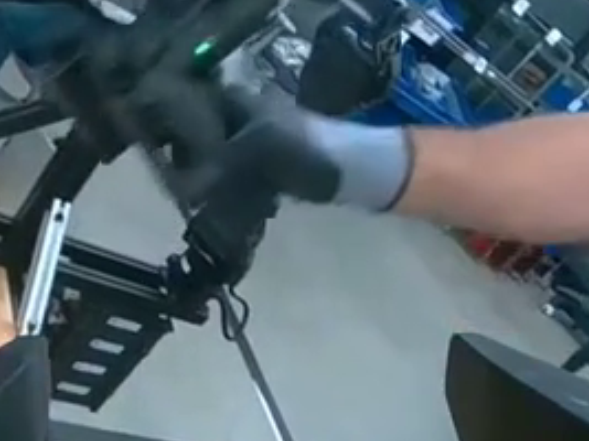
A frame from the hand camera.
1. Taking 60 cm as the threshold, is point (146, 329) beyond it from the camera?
yes
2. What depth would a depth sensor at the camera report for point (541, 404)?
9 cm
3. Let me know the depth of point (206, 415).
227 cm
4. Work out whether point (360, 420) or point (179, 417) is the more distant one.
point (360, 420)
